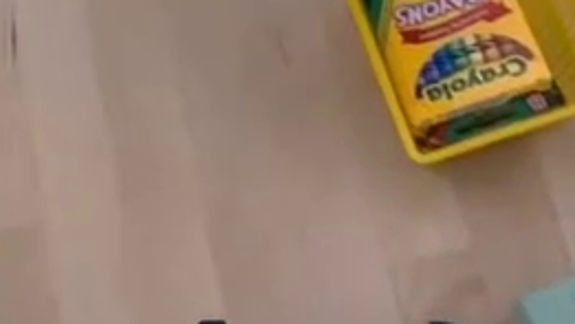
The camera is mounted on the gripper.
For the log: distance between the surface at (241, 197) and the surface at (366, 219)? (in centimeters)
7.3 centimeters
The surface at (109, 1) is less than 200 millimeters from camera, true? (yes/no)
no
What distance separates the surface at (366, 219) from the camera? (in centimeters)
40.2 centimeters
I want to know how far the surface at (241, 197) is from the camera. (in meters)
0.413 meters
